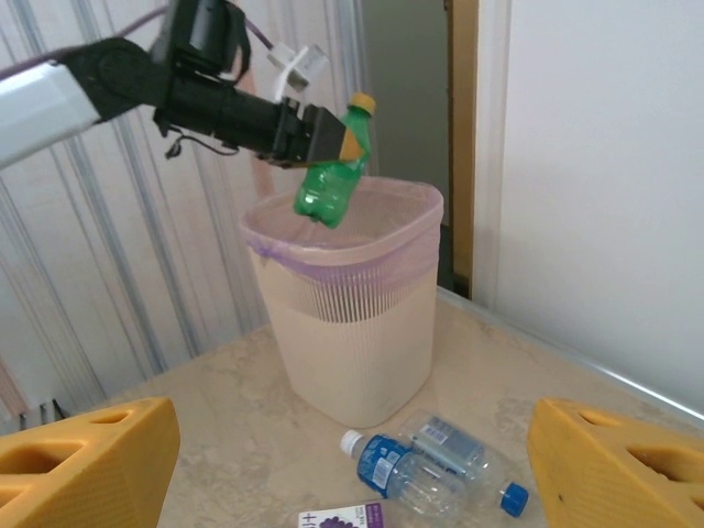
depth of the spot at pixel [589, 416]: 8.2 cm.
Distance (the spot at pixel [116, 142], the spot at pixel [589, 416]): 78.2 cm.
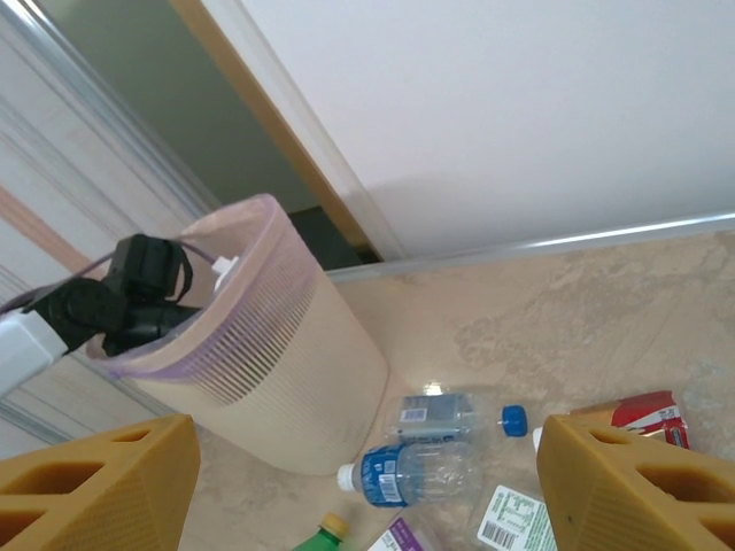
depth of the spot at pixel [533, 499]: 40.6 cm.
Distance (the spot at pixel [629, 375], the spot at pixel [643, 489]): 48.8 cm.
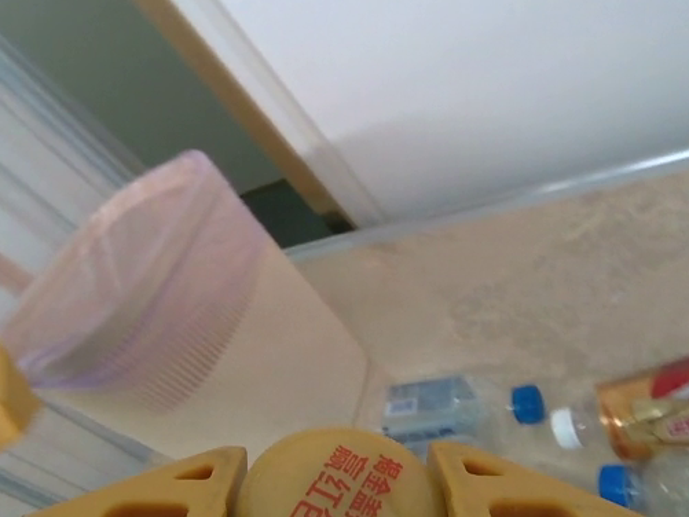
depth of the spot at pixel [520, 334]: 54.3 cm.
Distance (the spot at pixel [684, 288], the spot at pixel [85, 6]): 249.5 cm.
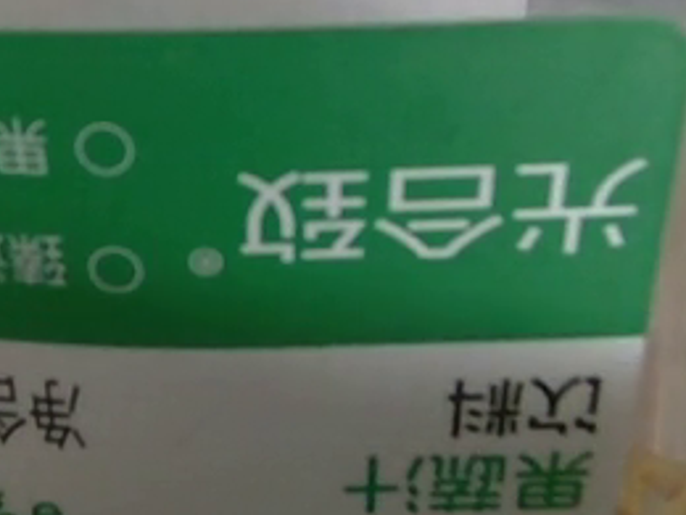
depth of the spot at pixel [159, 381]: 5.9 cm.
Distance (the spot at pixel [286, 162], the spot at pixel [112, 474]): 2.2 cm.
